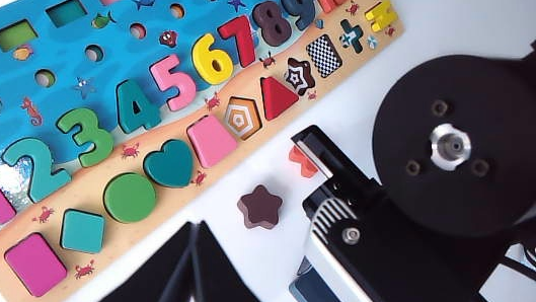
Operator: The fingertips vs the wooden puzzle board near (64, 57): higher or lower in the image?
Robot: lower
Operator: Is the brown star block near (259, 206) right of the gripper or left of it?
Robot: right
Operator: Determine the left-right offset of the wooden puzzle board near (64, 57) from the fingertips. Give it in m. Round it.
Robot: 0.11 to the left
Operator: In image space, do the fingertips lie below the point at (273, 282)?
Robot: no
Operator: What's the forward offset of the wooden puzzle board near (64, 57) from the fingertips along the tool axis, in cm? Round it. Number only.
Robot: 19
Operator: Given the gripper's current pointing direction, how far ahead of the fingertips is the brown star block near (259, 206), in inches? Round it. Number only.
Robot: 7
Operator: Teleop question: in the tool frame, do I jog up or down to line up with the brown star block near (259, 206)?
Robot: down
